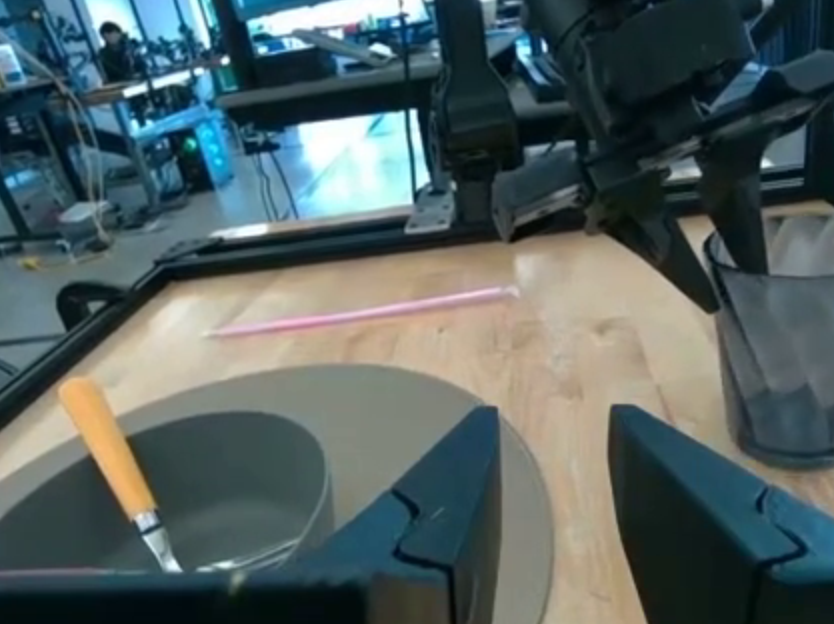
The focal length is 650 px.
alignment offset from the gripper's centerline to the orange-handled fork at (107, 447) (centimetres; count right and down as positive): (-20.8, 12.0)
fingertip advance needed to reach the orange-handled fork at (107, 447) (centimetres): 19.2
